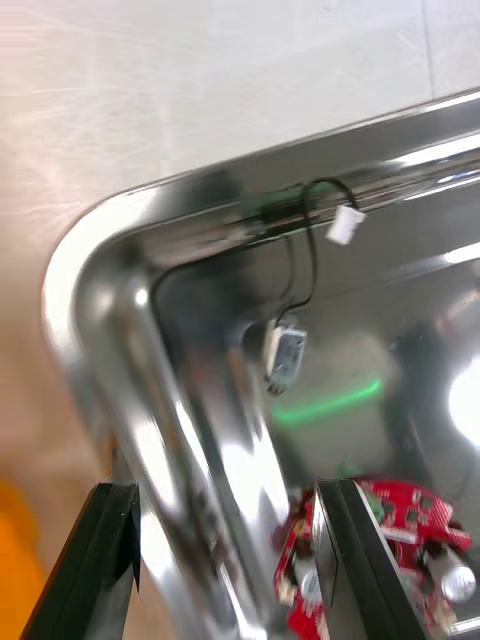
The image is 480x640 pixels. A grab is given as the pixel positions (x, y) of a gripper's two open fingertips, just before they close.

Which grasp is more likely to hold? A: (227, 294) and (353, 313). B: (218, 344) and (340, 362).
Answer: B

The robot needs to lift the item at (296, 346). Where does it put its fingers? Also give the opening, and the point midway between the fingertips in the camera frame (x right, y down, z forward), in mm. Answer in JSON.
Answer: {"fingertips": [[237, 348], [321, 361]], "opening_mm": 35, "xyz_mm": [20, 18, 157]}

